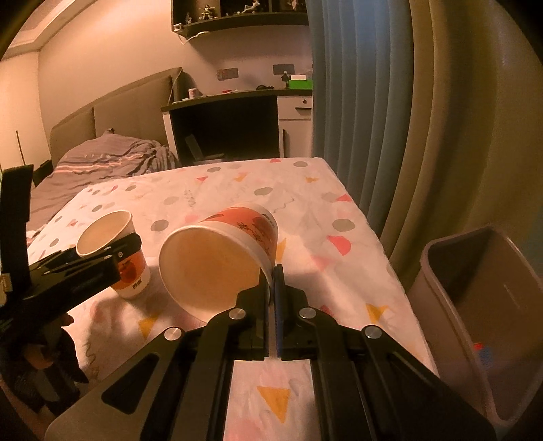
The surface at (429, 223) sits 32 centimetres from the camera.
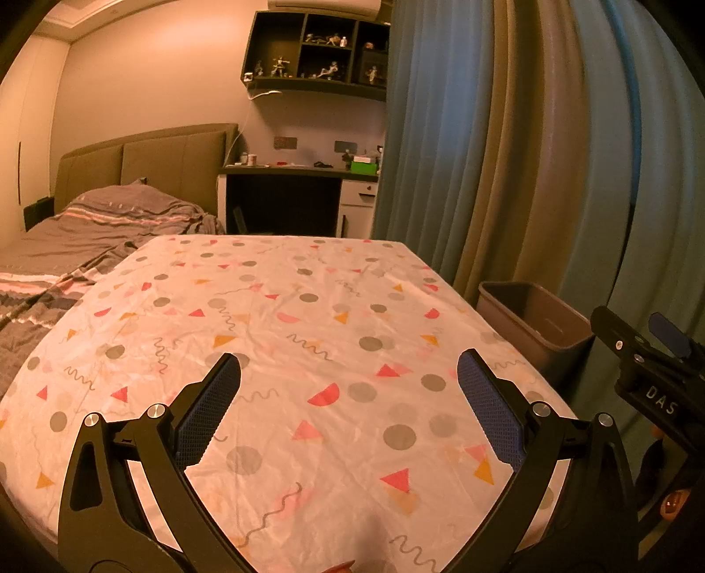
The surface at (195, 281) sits 46 centimetres from the camera.
